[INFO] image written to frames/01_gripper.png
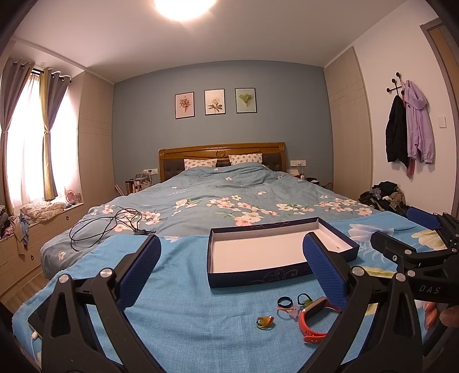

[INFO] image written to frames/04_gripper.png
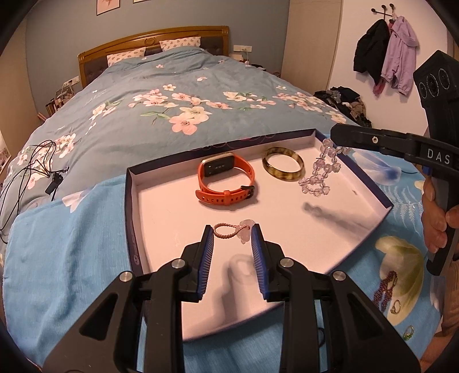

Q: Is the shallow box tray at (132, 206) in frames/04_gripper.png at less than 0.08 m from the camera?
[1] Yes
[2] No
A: [2]
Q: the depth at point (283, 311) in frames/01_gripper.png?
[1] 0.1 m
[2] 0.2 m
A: [2]
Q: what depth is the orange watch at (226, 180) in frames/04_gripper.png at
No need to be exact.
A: 0.2 m.
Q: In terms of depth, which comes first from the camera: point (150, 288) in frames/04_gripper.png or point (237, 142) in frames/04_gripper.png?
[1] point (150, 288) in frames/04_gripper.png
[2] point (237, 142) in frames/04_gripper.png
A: [1]
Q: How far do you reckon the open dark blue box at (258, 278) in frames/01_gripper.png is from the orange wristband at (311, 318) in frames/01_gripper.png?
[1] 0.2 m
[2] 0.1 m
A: [2]
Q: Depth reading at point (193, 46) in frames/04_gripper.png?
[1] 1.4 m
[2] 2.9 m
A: [1]
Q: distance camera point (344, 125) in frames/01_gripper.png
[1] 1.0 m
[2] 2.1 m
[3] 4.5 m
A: [2]
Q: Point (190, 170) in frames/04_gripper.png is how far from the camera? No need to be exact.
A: 0.2 m.
